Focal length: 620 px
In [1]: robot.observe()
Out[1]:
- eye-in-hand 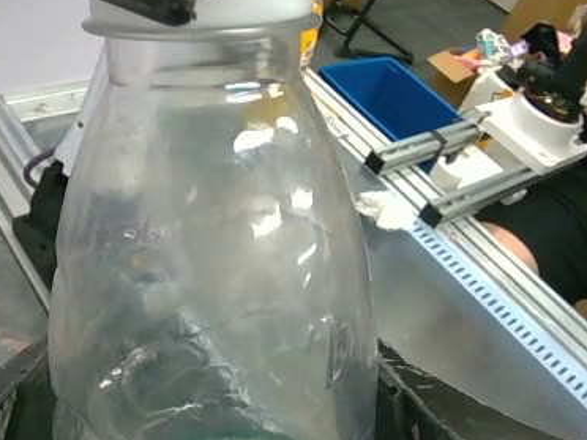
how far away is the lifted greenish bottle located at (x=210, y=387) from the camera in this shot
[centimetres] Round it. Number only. 9
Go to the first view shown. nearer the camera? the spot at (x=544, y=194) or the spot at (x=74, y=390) spot at (x=74, y=390)
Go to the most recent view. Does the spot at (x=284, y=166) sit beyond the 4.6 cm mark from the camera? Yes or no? yes
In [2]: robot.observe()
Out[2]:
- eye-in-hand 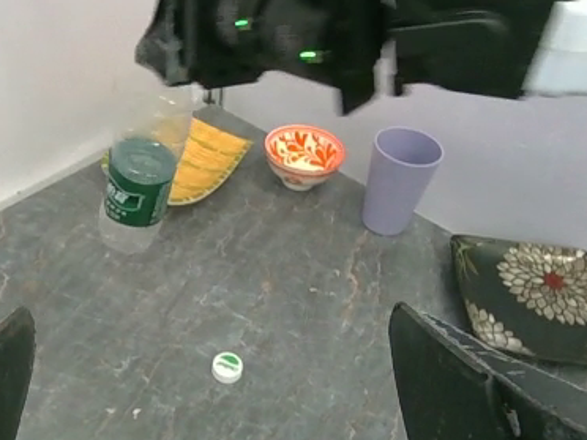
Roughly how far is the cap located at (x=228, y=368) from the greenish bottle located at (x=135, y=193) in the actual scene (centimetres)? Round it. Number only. 23
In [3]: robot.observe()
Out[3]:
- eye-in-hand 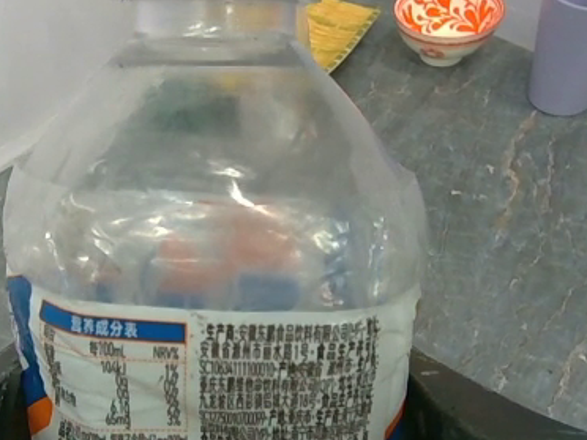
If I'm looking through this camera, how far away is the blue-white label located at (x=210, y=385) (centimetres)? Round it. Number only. 8
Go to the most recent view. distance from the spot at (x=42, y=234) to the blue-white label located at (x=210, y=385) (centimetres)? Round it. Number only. 3
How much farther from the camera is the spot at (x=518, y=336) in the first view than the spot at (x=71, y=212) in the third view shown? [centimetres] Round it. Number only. 69
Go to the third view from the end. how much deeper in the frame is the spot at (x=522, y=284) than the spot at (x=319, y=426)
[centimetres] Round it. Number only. 75
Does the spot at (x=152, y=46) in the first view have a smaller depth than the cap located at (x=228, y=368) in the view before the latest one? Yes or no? yes
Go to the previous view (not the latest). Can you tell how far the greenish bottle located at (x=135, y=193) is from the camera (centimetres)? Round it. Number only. 54
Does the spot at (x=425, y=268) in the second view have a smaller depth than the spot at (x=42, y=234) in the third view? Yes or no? no
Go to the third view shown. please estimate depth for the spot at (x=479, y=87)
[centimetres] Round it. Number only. 71
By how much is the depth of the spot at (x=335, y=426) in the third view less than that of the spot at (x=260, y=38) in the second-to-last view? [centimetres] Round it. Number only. 28
